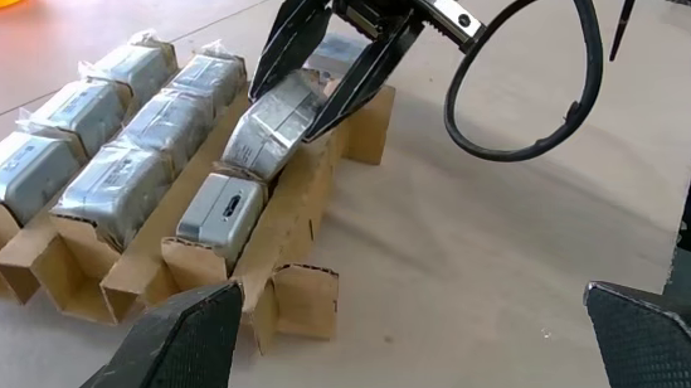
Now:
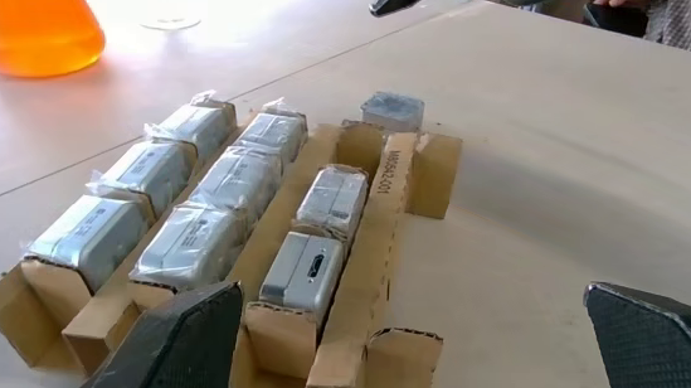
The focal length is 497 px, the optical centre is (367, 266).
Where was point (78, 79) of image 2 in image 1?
[12, 11]
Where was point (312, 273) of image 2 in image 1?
[228, 213]
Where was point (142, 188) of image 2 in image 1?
[73, 127]
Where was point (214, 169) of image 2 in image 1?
[144, 110]
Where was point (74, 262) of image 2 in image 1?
[1, 196]
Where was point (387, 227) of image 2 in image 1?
[307, 170]
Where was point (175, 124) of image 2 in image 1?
[111, 63]
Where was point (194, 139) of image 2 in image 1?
[129, 79]
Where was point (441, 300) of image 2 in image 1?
[360, 240]
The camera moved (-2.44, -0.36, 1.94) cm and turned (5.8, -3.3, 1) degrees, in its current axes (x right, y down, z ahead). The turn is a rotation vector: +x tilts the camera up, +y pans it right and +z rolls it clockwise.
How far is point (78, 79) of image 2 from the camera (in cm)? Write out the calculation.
Match in image 1: (12, 11)
Lens distortion: too large to triangulate
Depth ≈ 39.7 cm
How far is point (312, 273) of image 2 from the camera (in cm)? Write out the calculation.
Match in image 1: (228, 213)
Lens distortion: small
With the camera's turn undone = (228, 213) rotated by (-5.8, 3.3, -1) degrees = (259, 266)
Disparity in x = 259 − 312 = -53 px
Pixels from centre = 259 − 367 = -108 px
Depth = (focal length × move right − pixels from centre × move ahead) ÷ disparity = (497 × (-2.44) − (-108) × 1.94) ÷ (-53) = (-1212.68 − (-209.52)) ÷ (-53) = -1003.16 ÷ (-53) = 18.9 cm
